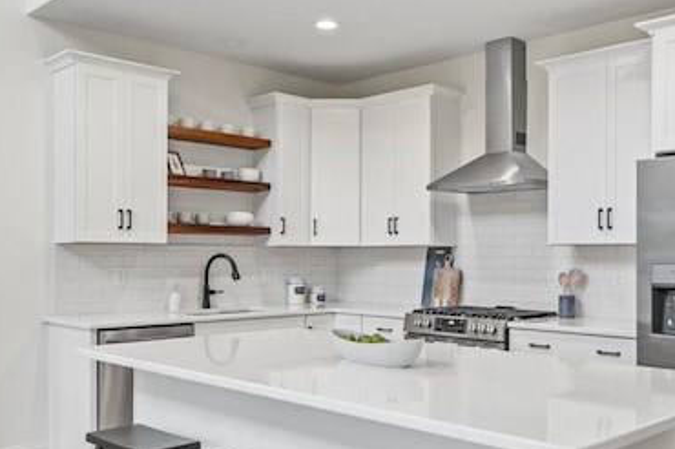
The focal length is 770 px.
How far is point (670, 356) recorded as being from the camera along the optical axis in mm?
3469

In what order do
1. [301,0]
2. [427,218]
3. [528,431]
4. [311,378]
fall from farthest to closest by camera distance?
[427,218]
[301,0]
[311,378]
[528,431]

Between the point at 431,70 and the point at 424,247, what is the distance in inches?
51.7

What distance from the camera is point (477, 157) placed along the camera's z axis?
537 cm

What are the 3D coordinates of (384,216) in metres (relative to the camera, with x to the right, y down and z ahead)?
(0.34, -0.06, 5.67)

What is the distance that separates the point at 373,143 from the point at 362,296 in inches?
49.4

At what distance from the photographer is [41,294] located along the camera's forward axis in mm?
4755

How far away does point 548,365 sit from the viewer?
2.65 metres

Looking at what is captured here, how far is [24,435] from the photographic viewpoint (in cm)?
465

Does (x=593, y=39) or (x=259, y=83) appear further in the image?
(x=259, y=83)

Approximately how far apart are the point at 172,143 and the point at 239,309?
1249mm

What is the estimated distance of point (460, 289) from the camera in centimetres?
549

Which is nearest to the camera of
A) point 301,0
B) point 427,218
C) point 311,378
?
point 311,378

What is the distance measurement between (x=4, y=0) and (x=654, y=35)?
364 centimetres

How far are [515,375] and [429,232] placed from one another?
9.74 feet

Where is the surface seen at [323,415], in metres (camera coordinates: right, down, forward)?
(-0.04, 0.60, 2.43)

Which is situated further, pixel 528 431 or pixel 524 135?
pixel 524 135

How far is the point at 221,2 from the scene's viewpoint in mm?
4487

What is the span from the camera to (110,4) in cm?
454

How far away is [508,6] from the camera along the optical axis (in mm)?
4459

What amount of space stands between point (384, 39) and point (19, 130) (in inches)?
92.4

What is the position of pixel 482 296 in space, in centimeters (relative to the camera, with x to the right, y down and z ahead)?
(101, 50, 535)

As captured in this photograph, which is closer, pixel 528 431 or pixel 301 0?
pixel 528 431
